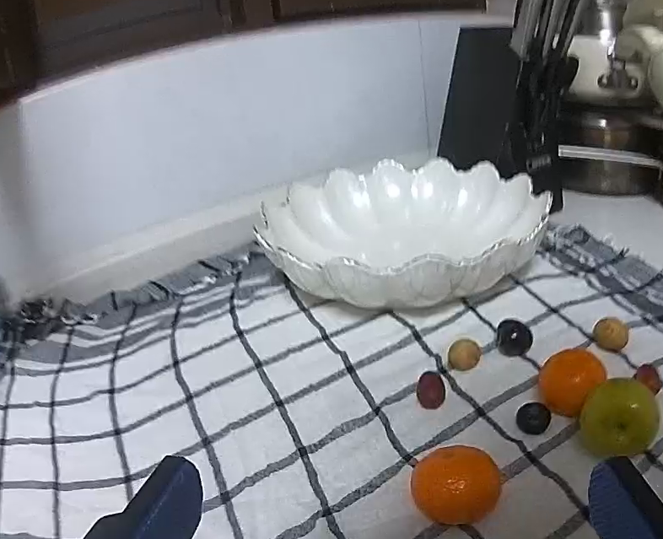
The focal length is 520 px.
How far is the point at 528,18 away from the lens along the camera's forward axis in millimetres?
459

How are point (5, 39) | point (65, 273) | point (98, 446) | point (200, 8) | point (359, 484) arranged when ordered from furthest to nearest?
point (200, 8)
point (65, 273)
point (5, 39)
point (98, 446)
point (359, 484)

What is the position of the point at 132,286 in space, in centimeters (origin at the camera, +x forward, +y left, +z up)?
(57.0, 23.1, -1.6)

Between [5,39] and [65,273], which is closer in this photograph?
[5,39]

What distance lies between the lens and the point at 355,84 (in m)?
0.637

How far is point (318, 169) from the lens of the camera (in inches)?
25.93

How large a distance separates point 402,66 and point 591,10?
0.886ft

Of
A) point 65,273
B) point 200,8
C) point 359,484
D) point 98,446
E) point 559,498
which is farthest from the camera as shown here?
point 200,8

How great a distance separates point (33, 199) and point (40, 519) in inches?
13.83

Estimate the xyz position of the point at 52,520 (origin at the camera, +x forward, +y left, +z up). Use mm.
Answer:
(282, 192, -159)

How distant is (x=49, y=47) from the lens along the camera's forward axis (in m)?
0.570

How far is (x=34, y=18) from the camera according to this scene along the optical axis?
0.547 metres

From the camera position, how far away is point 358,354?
1.311ft

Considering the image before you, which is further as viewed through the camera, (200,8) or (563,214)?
(200,8)

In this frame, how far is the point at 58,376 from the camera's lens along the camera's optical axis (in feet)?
1.430

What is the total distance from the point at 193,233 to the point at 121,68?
20.9 cm

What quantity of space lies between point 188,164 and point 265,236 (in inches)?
6.30

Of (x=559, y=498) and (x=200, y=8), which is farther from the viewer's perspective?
(x=200, y=8)

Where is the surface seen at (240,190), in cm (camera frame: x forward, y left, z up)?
(61.9, 11.0, 9.6)

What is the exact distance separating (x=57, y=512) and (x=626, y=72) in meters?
0.757

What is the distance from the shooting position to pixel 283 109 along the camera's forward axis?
0.607 meters

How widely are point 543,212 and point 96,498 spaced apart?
0.439m

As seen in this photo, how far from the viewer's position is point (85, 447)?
344 millimetres
